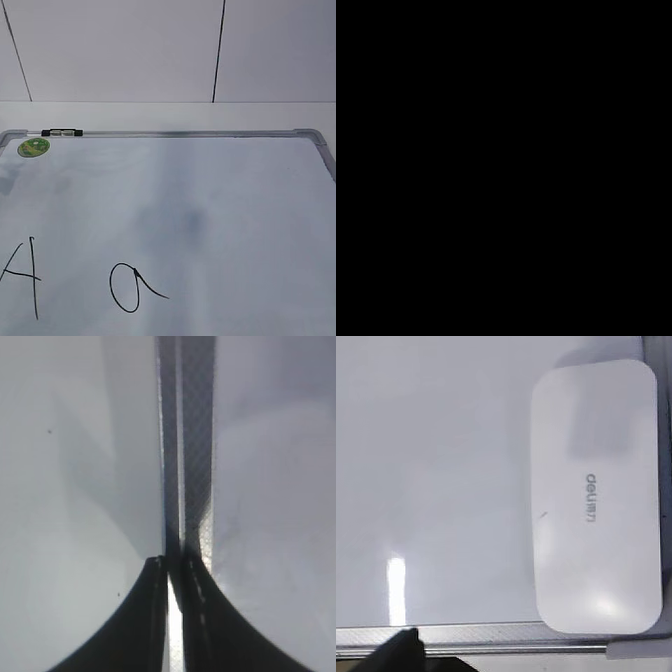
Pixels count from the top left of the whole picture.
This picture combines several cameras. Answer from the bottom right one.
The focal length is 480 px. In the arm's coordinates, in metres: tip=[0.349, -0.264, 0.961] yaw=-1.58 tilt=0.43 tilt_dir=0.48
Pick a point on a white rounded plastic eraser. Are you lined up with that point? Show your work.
White rounded plastic eraser: at (596, 494)
Where the gripper would land: (606, 598)
Error right in the image ≈ -0.004 m
Error up in the image ≈ 0.048 m
Image right, in the arm's axes = (cos(yaw), sin(yaw)) = (cos(-1.58), sin(-1.58)) = (-0.009, -1.000)
Image up, in the arm's axes = (-sin(yaw), cos(yaw)) = (1.000, -0.009)
Move = error right * image right + error up * image up = -0.004 * (-0.009, -1.000) + 0.048 * (1.000, -0.009) = (0.048, 0.004) m
Goal = tip + move = (0.349, -0.264) + (0.048, 0.004) = (0.397, -0.260) m
Length of the move = sqrt(0.048^2 + 0.004^2) = 0.048 m
Lined up (within 0.02 m)? 0.048 >= 0.02, so no
